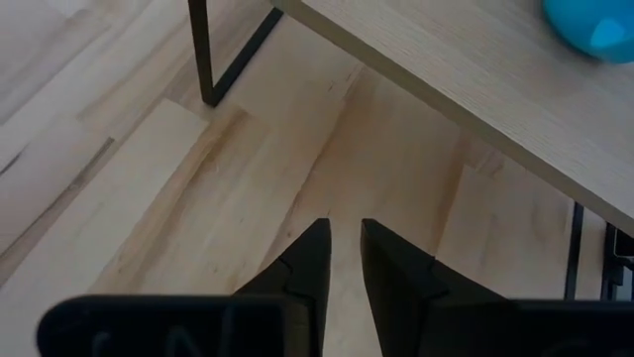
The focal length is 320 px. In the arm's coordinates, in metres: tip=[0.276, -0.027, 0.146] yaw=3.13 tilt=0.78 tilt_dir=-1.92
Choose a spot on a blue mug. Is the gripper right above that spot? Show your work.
Blue mug: at (592, 23)
Where the gripper would land: (269, 277)
Offset right in the picture ≈ 0.136 m
Offset up in the picture ≈ 0.119 m
Picture right, in the arm's axes = (cos(yaw), sin(yaw)) = (cos(3.13), sin(3.13)) = (-1.000, 0.012)
Picture up, in the arm's axes = (-sin(yaw), cos(yaw)) = (-0.012, -1.000)
Move = offset right × picture right + offset up × picture up = 0.136 × (-1.000, 0.012) + 0.119 × (-0.012, -1.000) = (-0.137, -0.117) m
Target = tip + move = (0.276, -0.027) + (-0.137, -0.117) = (0.139, -0.144) m
Distance to move = √((-0.137)² + (-0.117)²) = 0.180 m
Lined up (within 0.02 m)? 0.180 ≥ 0.02, so no
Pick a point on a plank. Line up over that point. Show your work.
Plank: at (80, 243)
Where the gripper would land: (269, 277)
Offset right in the picture ≈ -0.134 m
Offset up in the picture ≈ 0.018 m
Picture right, in the arm's axes = (cos(yaw), sin(yaw)) = (cos(3.13), sin(3.13)) = (-1.000, 0.012)
Picture up, in the arm's axes = (-sin(yaw), cos(yaw)) = (-0.012, -1.000)
Move = offset right × picture right + offset up × picture up = -0.134 × (-1.000, 0.012) + 0.018 × (-0.012, -1.000) = (0.134, -0.020) m
Target = tip + move = (0.276, -0.027) + (0.134, -0.020) = (0.410, -0.047) m
Distance to move = √(0.134² + (-0.020)²) = 0.135 m
Lined up before the move (within 0.02 m)? 0.135 ≥ 0.02, so no
